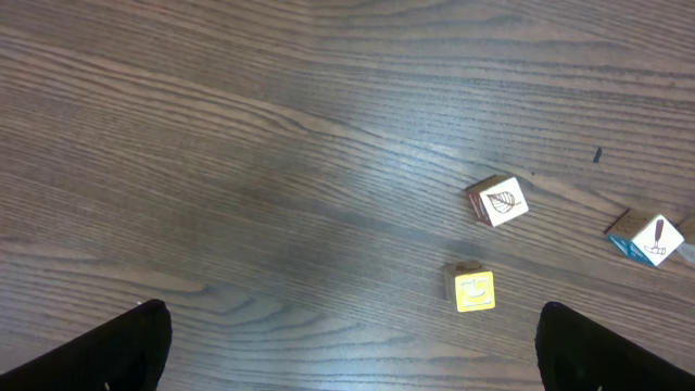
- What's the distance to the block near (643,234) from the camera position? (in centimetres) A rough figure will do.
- Depth: 27 cm.
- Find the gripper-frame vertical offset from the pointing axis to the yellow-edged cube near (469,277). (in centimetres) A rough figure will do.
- It's 10 cm down in the gripper's frame.
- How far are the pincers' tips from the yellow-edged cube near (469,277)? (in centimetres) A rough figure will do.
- My estimate: 20 cm.
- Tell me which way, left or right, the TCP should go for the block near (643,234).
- Right!
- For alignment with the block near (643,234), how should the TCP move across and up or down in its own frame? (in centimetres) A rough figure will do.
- You'd move 23 cm right and 7 cm down.
